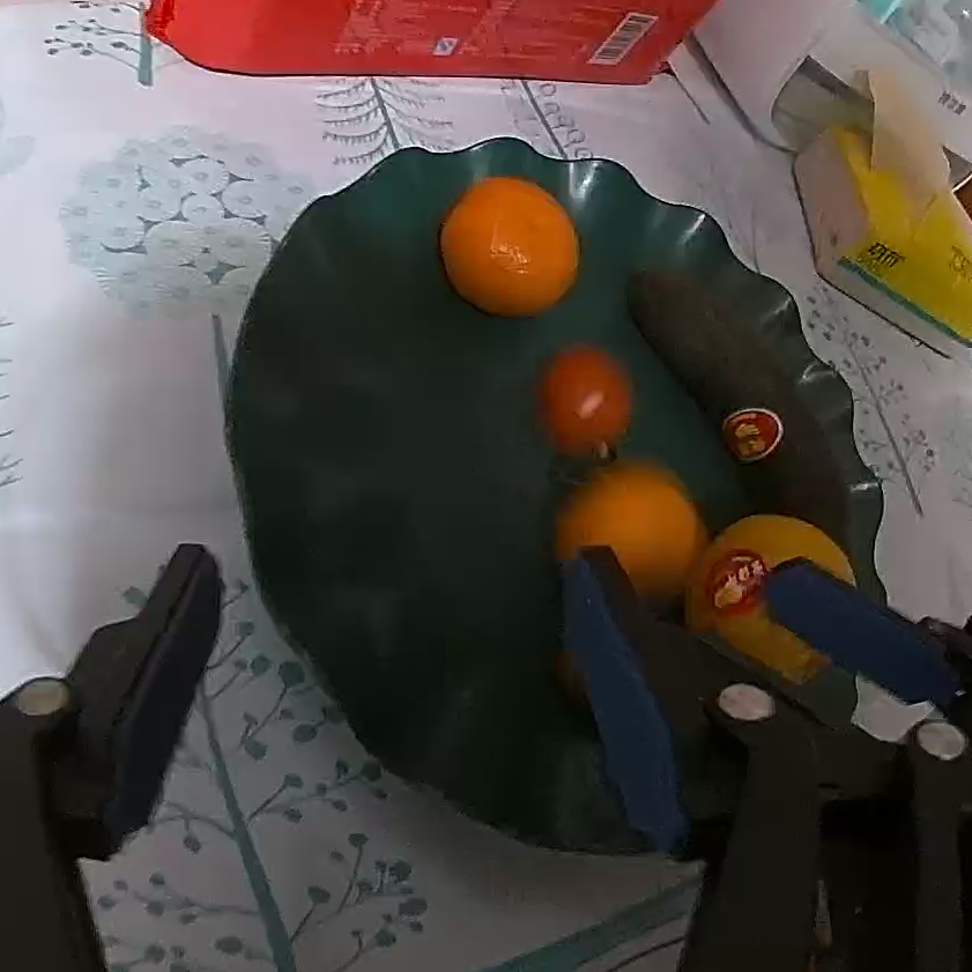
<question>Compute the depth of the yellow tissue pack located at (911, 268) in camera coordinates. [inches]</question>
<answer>Close to 11.9 in.</answer>
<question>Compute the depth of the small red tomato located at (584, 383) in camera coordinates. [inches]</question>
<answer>Close to 8.4 in.</answer>
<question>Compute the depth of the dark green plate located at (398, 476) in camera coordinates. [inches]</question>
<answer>Close to 7.8 in.</answer>
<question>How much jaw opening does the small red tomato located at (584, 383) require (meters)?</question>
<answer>About 0.028 m across.</answer>
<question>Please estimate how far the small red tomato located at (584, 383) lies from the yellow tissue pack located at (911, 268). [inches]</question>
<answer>I get 9.7 in.</answer>
